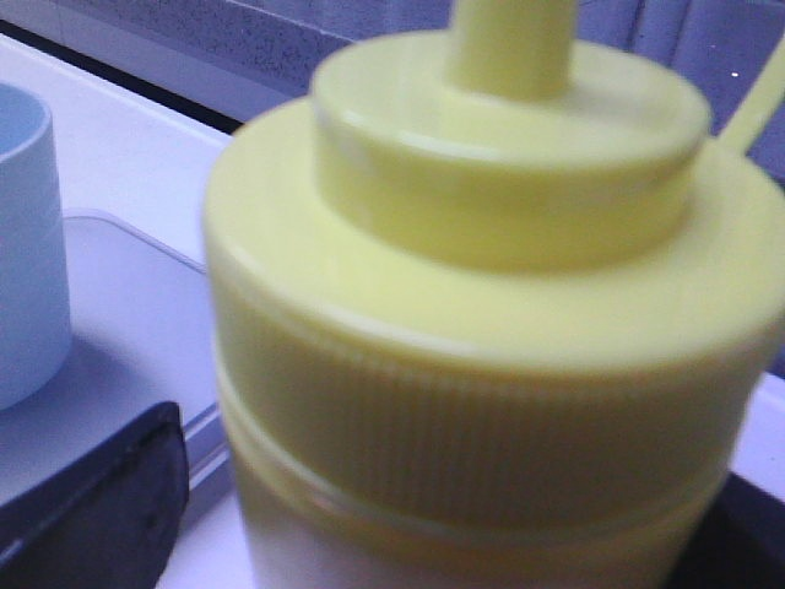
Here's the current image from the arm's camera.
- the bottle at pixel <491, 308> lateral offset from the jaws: 0.008 m to the right
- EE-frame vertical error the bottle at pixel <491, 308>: 0.047 m up
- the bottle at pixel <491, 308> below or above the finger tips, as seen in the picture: above
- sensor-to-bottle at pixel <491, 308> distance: 0.061 m
